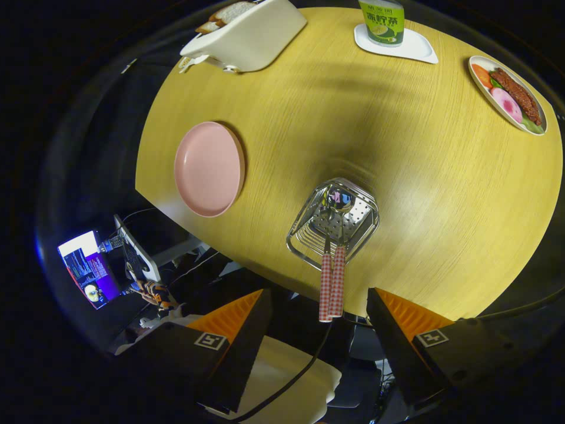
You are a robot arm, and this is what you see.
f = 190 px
In camera coordinates, the round wooden table at (411,152) has a depth of 0.216m.
In this image, the depth of the pink plate at (209,169) is roughly 0.383m.
The actual distance between point (266,241) and the round wooden table at (411,152) is close to 0.309m.
Point (190,116) is at a depth of 0.383m.
Measured point to point, point (170,185) and point (239,310) are 0.492m apart.
When point (170,185) and point (239,310) are compared by distance to the camera, the closer is point (239,310).
Measured from the camera, the closer of point (449,128) and point (266,241) is point (449,128).
Measured from the camera, the closer of point (371,165) and point (301,272) is point (371,165).
